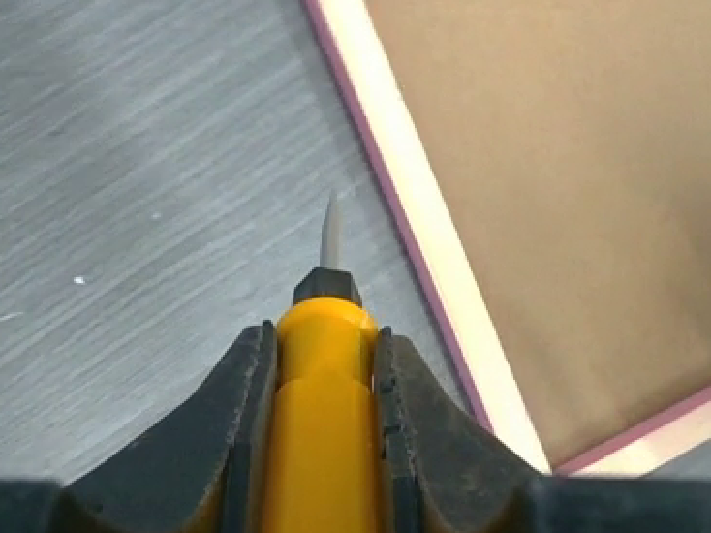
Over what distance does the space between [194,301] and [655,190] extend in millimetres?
192

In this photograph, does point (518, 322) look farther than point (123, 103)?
Yes

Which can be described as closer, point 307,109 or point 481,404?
point 307,109

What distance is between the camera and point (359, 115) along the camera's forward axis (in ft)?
1.022

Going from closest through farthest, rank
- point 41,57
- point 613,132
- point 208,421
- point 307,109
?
point 208,421, point 41,57, point 307,109, point 613,132

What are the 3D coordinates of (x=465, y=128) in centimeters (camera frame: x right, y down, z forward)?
(4.3, -5.4, 32.6)

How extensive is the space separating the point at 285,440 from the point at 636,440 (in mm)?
293

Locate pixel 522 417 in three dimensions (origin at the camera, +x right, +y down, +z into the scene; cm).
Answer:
(6.9, 6.3, 35.1)

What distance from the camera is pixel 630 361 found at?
0.360 m

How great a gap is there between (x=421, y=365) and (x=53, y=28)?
0.227m

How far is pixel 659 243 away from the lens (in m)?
0.351

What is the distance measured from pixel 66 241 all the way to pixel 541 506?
0.291 metres

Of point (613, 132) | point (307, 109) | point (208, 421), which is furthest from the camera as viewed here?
point (613, 132)

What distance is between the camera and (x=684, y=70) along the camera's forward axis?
34.1 centimetres

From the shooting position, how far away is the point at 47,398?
1.016ft

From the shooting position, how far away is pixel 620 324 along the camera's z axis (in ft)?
1.167

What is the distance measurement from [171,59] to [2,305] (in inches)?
4.27

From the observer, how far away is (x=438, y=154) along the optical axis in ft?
1.072

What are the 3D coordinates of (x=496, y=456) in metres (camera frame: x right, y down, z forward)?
(0.015, 0.020, 0.088)

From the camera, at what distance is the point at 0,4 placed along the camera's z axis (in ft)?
0.938

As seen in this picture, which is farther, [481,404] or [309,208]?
[481,404]

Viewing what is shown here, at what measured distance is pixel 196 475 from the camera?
0.269ft

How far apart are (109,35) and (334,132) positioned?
0.293 feet
